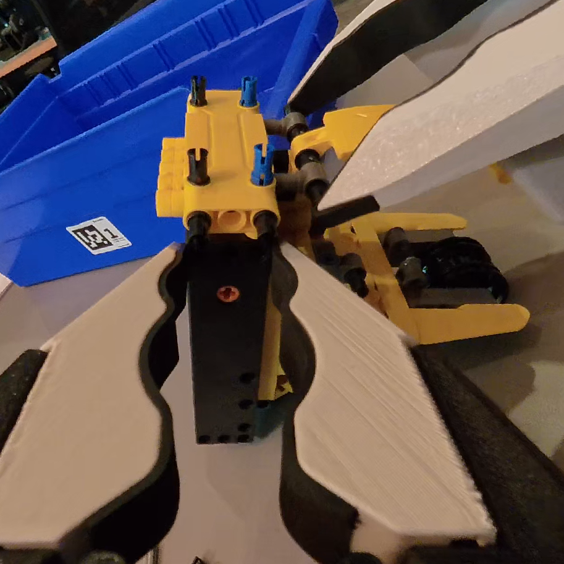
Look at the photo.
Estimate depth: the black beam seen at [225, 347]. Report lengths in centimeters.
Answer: I'd estimate 15 centimeters.
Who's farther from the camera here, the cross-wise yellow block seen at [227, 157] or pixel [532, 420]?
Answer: Pixel [532, 420] is the more distant one.
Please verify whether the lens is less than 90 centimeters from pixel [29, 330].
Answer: Yes.
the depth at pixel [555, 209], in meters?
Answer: Maybe 0.14 meters.
